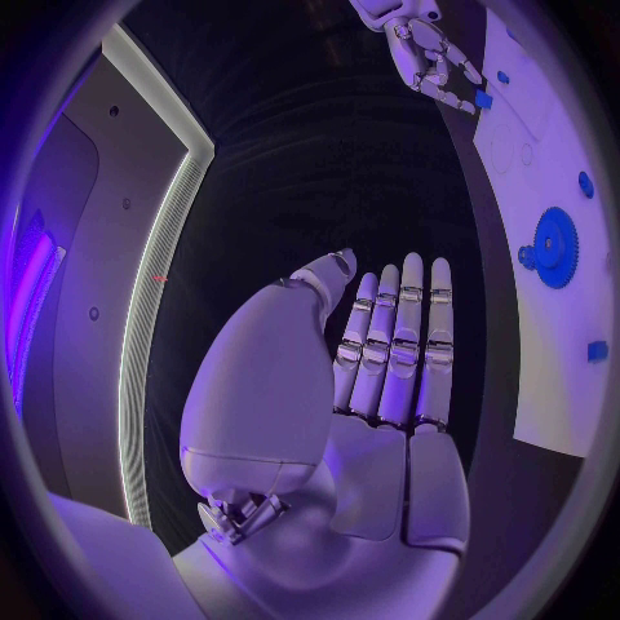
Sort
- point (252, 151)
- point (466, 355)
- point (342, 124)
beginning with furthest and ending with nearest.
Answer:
point (252, 151), point (342, 124), point (466, 355)

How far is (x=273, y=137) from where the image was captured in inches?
37.17

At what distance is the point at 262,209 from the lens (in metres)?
0.824

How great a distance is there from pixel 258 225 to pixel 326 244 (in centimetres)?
36.9

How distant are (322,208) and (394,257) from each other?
1.134ft

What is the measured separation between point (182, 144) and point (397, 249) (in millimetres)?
1768

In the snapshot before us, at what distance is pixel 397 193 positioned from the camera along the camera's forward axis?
0.615 meters

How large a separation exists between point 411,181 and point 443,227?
216 millimetres

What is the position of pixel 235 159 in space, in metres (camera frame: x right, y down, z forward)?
(-0.562, -0.889, 1.044)

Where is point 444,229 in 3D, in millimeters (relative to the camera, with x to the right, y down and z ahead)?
(496, -245, 526)

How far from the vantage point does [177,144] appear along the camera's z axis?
0.968 metres

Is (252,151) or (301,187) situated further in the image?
(252,151)

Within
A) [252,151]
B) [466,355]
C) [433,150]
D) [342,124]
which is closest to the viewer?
[466,355]

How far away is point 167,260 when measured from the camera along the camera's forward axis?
40.79 inches

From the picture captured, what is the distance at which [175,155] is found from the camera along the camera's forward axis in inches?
38.38

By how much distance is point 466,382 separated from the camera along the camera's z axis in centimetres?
39.2

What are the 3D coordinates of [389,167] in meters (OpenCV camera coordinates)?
(0.343, -0.514, 0.648)

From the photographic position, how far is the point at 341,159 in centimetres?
73.4

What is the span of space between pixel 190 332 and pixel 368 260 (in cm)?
93.5

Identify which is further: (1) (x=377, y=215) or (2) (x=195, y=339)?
(2) (x=195, y=339)

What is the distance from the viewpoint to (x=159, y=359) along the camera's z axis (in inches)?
35.38

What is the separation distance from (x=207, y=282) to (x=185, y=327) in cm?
25.5

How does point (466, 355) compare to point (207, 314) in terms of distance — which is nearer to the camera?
point (466, 355)
